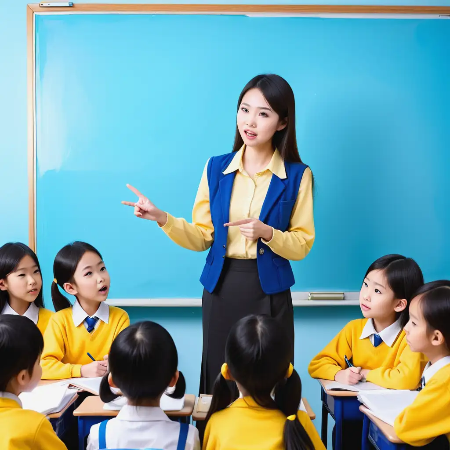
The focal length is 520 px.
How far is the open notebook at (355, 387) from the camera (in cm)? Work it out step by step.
Edges: (325, 386), (383, 387)
Real span ~ 19.7 cm
Span in the image = sqrt((383 - 325)**2 + (387 - 386)**2) = 58 px
Depth = focal length * real span / span in the image = 520 * 19.7 / 58 = 176.6 cm
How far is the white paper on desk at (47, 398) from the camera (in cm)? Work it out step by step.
Edges: (22, 406), (77, 391)
Real span ~ 17.5 cm
Span in the image = sqrt((77 - 22)**2 + (406 - 391)**2) = 57 px
Depth = focal length * real span / span in the image = 520 * 17.5 / 57 = 159.6 cm
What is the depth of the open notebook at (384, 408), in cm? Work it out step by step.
Edges: (357, 396), (417, 396)
Real span ~ 18.1 cm
Span in the image = 417 - 357 = 60 px
Depth = focal length * real span / span in the image = 520 * 18.1 / 60 = 156.9 cm
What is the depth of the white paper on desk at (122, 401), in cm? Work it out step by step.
Edges: (104, 403), (183, 404)
Real span ~ 23.6 cm
Span in the image = sqrt((183 - 104)**2 + (404 - 403)**2) = 79 px
Depth = focal length * real span / span in the image = 520 * 23.6 / 79 = 155.3 cm
